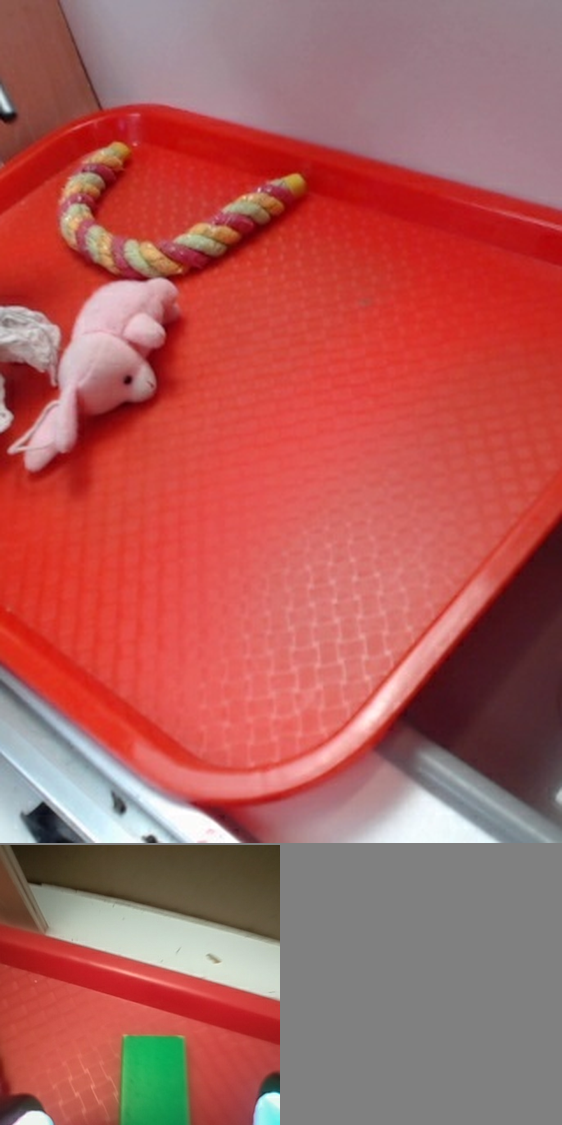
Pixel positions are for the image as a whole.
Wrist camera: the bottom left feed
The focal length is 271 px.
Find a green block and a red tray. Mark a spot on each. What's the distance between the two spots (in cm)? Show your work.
Green block: pixel (154, 1111), depth ≈ 12.1 cm
Red tray: pixel (72, 975), depth ≈ 15.9 cm
Gap across the image ≈ 8.1 cm
Depth gap = 15.9 − 12.1 = 3.8 cm
Distance = √(gap across the image² + depth gap²) = √(8.1² + 3.8²) = 8.9 cm
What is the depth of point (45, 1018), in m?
0.15
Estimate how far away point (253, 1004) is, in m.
0.14
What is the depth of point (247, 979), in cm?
17.2
